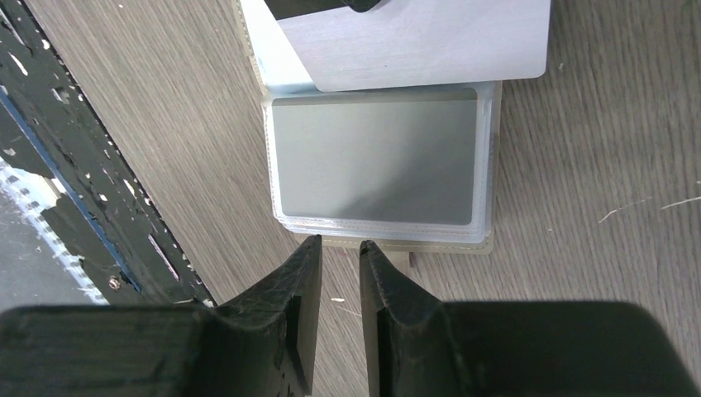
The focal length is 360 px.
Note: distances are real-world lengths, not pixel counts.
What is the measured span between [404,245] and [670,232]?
109 mm

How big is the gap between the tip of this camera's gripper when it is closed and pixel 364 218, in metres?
0.020

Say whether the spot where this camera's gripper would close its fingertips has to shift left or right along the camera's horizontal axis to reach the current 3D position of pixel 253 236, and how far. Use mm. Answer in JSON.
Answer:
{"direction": "left", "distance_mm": 53}

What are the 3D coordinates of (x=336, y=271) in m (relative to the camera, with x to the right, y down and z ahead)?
(-0.006, 0.040, 0.208)

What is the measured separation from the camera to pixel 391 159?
147mm

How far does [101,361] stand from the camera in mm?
31

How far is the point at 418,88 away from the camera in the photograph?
0.135 m

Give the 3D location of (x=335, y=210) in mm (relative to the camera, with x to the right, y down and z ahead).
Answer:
(-5, 3, 164)

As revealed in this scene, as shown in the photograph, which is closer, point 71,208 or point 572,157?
point 572,157

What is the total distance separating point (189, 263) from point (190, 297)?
0.032 meters

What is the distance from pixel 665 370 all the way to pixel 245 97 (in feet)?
0.580

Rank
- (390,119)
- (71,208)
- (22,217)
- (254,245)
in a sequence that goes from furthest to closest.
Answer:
(22,217) > (71,208) > (254,245) > (390,119)

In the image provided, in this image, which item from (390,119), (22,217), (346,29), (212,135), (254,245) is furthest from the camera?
(22,217)

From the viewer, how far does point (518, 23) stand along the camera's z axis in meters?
0.094

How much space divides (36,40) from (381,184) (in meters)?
0.210

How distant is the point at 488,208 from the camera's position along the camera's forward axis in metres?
0.152

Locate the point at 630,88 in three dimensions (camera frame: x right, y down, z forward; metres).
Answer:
(0.103, -0.042, 0.128)

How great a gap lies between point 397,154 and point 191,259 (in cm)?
16.9

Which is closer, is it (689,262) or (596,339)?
(596,339)

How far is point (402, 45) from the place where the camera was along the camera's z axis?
0.112m

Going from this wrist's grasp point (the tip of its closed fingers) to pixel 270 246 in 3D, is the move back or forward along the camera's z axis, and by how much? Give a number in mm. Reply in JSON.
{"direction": "forward", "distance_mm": 66}

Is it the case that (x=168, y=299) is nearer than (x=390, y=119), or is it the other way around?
(x=390, y=119)

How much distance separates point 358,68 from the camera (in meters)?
0.124

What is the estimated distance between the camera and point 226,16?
0.161m

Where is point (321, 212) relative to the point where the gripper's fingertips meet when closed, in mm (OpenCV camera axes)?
(-9, -13, 17)

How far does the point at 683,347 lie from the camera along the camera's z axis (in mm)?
166

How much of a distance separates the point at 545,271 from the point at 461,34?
122mm
